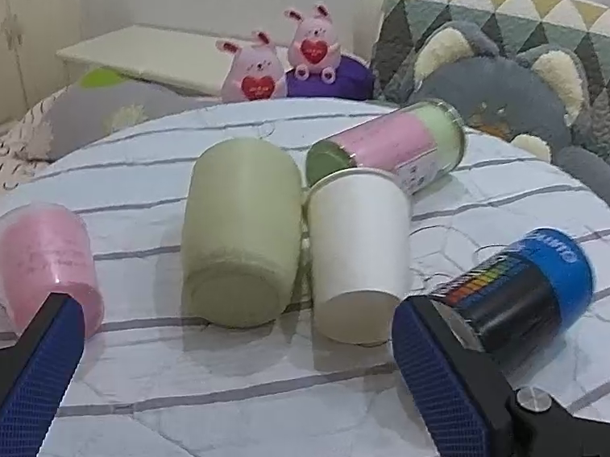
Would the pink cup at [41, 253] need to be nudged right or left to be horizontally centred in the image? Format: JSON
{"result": "right"}

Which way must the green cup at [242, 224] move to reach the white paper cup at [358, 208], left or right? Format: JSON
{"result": "right"}

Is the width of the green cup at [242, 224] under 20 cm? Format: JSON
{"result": true}

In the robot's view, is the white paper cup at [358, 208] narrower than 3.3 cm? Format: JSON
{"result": false}

